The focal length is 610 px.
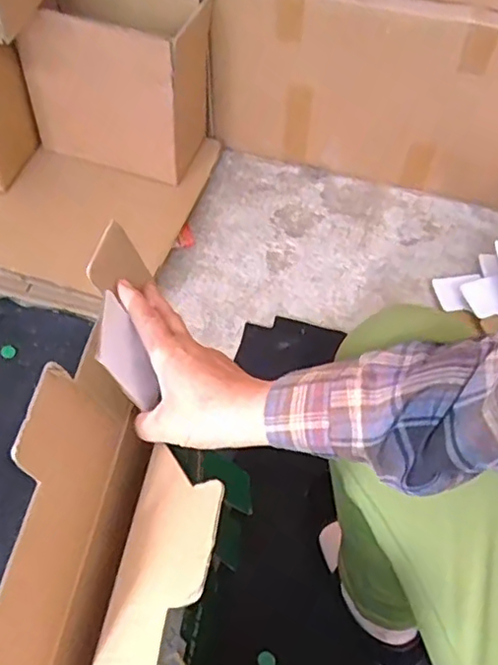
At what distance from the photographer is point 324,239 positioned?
1.076m

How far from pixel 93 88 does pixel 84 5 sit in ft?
0.605

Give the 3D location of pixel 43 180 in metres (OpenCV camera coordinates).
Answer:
(-0.354, -0.260, 1.067)

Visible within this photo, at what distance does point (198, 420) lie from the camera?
40.9cm

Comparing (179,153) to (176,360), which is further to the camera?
(179,153)

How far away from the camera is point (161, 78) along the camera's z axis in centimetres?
92.6

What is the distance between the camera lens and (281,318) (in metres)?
0.969

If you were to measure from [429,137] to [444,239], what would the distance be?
0.184 m

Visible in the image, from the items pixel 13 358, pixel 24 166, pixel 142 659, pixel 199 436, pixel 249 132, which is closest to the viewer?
pixel 142 659

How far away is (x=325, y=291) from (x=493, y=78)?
0.410 m

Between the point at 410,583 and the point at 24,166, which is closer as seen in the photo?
the point at 410,583

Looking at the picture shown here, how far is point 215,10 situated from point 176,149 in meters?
0.216

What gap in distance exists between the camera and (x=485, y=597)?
1.353 feet

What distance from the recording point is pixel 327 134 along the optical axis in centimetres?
115.0

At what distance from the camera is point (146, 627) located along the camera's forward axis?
0.339m

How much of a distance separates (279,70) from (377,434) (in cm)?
86.2

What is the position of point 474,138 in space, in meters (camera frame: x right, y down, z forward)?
(0.389, -0.332, 1.069)

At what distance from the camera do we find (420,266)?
3.411ft

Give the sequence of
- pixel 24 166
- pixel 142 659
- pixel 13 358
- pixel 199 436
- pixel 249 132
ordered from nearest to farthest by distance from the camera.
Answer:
pixel 142 659 → pixel 199 436 → pixel 13 358 → pixel 24 166 → pixel 249 132

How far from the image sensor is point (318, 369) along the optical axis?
39.5 centimetres

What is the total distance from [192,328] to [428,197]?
0.509m

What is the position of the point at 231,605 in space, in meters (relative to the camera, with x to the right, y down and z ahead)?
(-0.021, 0.331, 0.722)

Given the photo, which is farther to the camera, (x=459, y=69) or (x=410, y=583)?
(x=459, y=69)
